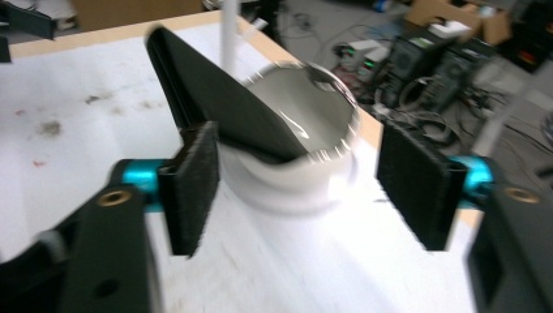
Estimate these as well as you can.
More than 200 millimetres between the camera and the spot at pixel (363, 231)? yes
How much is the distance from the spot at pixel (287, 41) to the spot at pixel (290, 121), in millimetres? It comes to 1912 millimetres.
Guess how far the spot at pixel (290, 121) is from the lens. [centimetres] It's about 32.9 centimetres away.
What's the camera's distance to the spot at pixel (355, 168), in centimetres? Somewhere near 34.6 centimetres.
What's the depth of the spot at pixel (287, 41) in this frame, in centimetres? Estimated at 206.4 centimetres.
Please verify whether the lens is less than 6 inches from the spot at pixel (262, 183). no
